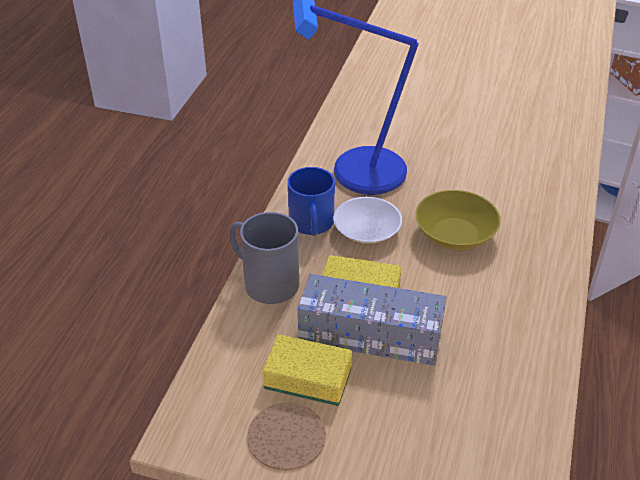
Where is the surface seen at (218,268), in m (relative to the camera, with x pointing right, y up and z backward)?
(-0.311, -0.087, -2.614)

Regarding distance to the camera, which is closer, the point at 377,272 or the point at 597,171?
the point at 377,272

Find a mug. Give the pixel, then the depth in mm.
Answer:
[311, 208], 1310 mm

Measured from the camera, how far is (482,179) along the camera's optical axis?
1.48 meters

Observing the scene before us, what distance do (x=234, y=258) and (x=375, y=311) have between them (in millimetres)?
1533

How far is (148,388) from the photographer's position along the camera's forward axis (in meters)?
2.27

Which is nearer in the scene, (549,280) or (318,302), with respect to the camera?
(318,302)

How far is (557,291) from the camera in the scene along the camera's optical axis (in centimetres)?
127.5

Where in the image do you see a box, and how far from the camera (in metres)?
(372, 318), 1.142 metres

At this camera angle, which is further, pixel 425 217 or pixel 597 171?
pixel 597 171

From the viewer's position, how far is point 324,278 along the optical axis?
119.8 cm

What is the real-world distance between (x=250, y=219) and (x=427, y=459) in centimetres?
42.0

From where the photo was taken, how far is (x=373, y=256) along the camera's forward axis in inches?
52.42

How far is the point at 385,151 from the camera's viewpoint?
1.50 m

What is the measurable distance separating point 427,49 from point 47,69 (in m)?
2.16

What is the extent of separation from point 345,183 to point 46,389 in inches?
48.57

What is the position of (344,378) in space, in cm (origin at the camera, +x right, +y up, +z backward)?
(3.2, -18.2, -112.0)

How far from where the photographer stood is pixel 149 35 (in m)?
2.97

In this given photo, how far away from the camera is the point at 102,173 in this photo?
2964mm
